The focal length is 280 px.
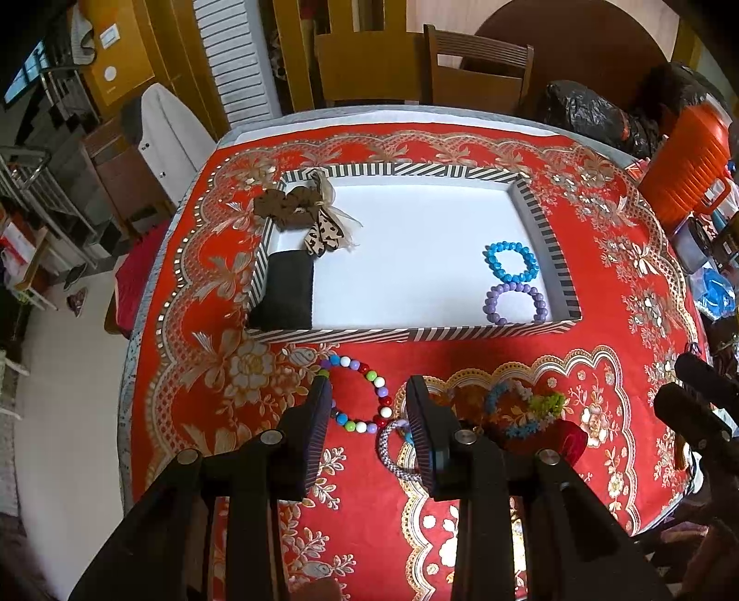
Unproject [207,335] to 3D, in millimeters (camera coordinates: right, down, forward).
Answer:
(-179, 27, 275)

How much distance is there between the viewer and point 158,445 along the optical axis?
21.8 centimetres

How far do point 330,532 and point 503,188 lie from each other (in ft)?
1.522

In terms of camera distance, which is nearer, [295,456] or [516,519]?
[295,456]

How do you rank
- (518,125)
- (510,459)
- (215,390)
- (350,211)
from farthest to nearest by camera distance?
(518,125) → (350,211) → (215,390) → (510,459)

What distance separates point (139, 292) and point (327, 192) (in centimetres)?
79.9

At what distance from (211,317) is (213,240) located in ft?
0.394

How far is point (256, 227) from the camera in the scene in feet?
1.119

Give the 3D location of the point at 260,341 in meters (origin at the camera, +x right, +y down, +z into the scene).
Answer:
(-0.108, 0.031, 0.263)

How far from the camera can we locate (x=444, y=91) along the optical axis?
0.693 meters

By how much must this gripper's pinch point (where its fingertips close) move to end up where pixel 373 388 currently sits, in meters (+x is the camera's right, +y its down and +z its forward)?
(0.003, 0.035, 0.117)

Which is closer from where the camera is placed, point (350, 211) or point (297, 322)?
point (297, 322)

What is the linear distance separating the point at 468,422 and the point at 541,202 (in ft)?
1.117

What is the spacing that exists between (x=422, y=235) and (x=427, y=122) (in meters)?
0.314

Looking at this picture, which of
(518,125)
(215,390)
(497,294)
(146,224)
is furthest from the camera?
(146,224)

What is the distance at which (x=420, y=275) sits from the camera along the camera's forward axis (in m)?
0.296

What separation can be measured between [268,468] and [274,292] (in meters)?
0.193

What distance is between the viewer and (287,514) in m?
0.197

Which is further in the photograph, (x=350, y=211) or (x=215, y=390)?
(x=350, y=211)

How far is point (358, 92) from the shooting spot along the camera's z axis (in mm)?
775

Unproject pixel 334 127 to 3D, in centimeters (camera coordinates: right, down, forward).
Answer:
(-6.8, -34.5, 45.4)

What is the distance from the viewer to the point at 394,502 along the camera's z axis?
202 mm

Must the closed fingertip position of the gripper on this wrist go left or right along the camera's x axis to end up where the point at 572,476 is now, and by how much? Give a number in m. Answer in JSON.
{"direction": "right", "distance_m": 0.054}

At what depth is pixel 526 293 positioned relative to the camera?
0.929ft

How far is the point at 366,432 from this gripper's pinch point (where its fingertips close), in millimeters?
123

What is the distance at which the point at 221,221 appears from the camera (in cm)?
35.1

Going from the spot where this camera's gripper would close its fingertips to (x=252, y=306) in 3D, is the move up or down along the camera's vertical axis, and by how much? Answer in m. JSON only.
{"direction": "up", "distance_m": 0.038}
